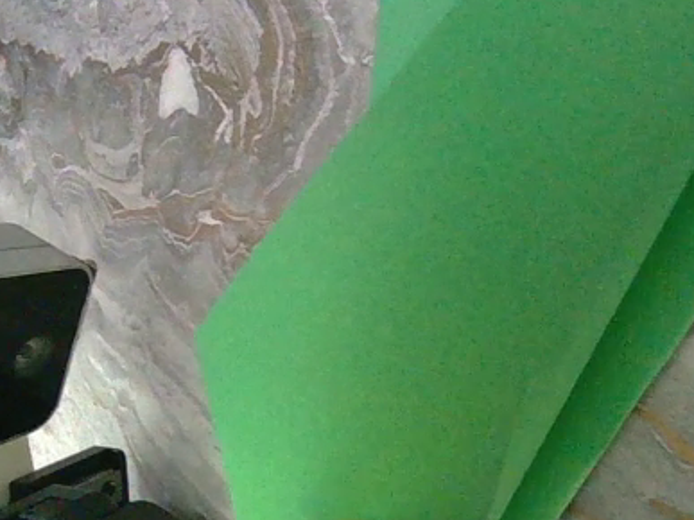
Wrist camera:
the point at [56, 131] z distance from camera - 252 mm
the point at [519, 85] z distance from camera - 102 mm
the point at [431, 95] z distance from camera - 114 mm
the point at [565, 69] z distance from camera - 97 mm
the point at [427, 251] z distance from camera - 114 mm
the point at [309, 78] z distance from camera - 140 mm
